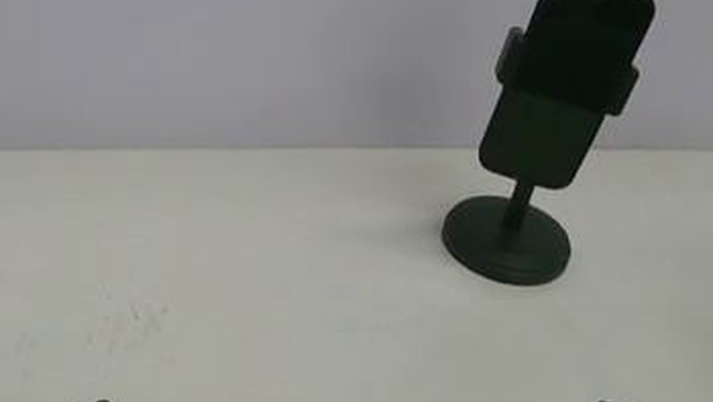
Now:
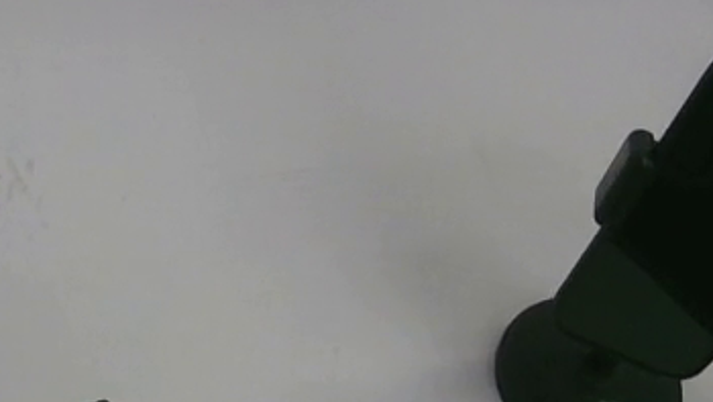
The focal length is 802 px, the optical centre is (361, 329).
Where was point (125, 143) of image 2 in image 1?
[245, 297]
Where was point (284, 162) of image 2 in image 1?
[381, 318]
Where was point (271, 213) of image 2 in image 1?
[368, 360]
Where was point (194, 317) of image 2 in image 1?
out of view
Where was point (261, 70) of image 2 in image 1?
[365, 242]
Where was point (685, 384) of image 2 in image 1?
out of view
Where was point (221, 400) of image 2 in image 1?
out of view
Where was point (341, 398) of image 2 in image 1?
out of view
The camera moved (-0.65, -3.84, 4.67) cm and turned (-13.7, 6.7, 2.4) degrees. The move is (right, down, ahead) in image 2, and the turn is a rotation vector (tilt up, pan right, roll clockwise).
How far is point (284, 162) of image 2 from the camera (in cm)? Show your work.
In image 1: (381, 318)
Lens distortion: small
Without the rotation = (381, 318) rotated by (13.7, -6.7, -2.4) degrees = (281, 122)
Parallax in y = 122 - 162 = -40 px
Pixels from centre = 122 - 329 = -207 px
Depth = (focal length * move down - pixels from centre * move ahead) / parallax = (802 * (-3.84) - (-207) * 4.67) / (-40) = (-3079.68 - (-966.69)) / (-40) = -2112.99 / (-40) = 52.8 cm
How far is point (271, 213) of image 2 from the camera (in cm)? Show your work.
In image 1: (368, 360)
Lens distortion: small
Without the rotation = (368, 360) rotated by (13.7, -6.7, -2.4) degrees = (270, 167)
Parallax in y = 167 - 213 = -46 px
Pixels from centre = 167 - 329 = -162 px
Depth = (focal length * move down - pixels from centre * move ahead) / parallax = (802 * (-3.84) - (-162) * 4.67) / (-46) = (-3079.68 - (-756.54)) / (-46) = -2323.14 / (-46) = 50.5 cm
